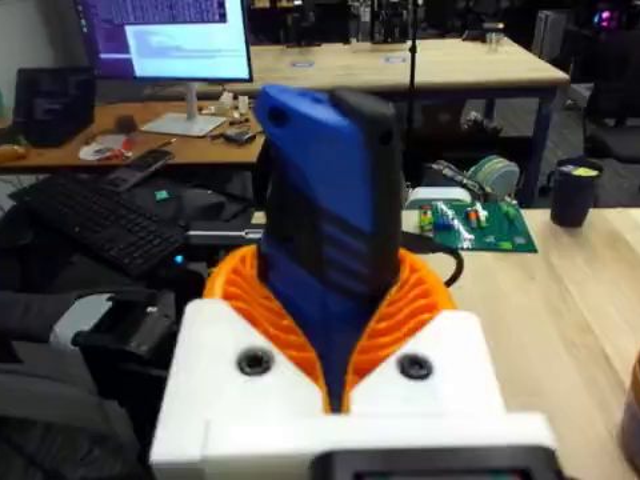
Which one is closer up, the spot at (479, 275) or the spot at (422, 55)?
The spot at (479, 275).

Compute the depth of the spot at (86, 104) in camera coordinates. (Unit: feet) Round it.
6 ft.

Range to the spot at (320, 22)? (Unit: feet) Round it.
9 ft.

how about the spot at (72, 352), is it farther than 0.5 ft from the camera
Yes.

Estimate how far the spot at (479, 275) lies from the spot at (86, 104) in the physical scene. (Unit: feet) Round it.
5 ft.

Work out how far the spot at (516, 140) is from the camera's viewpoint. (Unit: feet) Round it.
8 ft.

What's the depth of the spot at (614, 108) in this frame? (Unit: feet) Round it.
8 ft.

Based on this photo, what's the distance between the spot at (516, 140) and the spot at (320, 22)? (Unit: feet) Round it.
4 ft.

